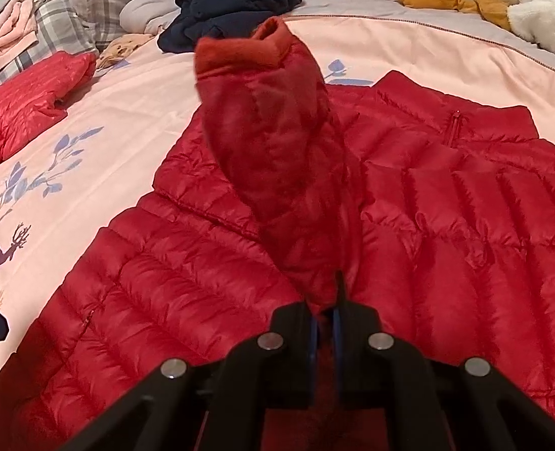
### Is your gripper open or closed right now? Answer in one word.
Closed

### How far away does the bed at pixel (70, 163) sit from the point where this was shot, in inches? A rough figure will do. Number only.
14

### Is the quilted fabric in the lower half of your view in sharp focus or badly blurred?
Fairly sharp focus

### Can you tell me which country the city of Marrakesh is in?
Marrakesh is in Morocco.

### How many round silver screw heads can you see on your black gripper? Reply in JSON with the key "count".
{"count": 4}

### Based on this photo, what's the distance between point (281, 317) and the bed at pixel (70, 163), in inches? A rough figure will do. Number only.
17

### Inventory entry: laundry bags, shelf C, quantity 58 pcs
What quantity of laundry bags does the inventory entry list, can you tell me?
The entry lists 58 pcs of laundry bags.

